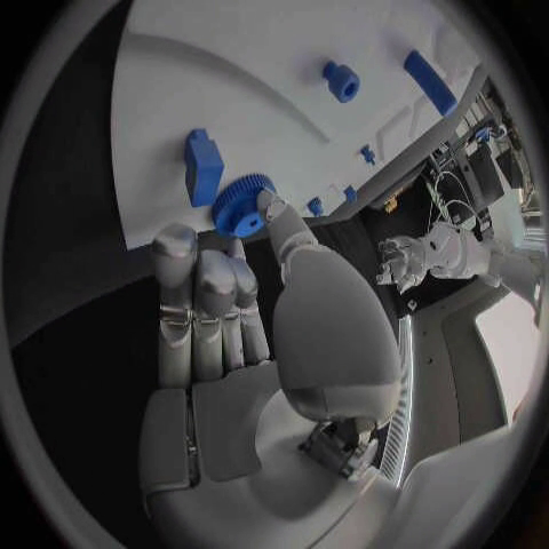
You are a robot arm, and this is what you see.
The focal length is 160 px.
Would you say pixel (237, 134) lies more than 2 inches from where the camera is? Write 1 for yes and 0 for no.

1

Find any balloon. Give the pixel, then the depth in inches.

No balloon in view, so I can't say.

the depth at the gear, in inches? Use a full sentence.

Relative to the camera, the gear sits at a depth of 5 inches.

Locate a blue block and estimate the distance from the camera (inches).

(201, 164), 2 inches

